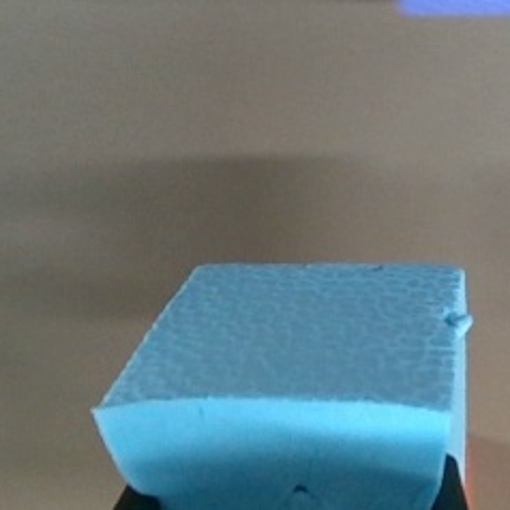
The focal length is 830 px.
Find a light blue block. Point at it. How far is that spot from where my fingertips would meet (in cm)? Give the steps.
Where the fingertips would meet: pixel (297, 500), depth ≈ 16.4 cm
Light blue block: pixel (288, 408), depth ≈ 12.8 cm
Ahead = object depth − fingertip depth = 12.8 − 16.4 = -3.6 cm
Right of the fingertips ≈ 0.1 cm
Down from the fingertips ≈ -2.7 cm
Straight-line distance = √(ahead² + right² + down²) = √((-3.6)² + 0.1² + (-2.7)²) = 4.5 cm
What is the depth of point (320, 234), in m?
0.30
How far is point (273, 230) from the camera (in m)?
0.30
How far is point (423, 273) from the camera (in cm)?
16.8
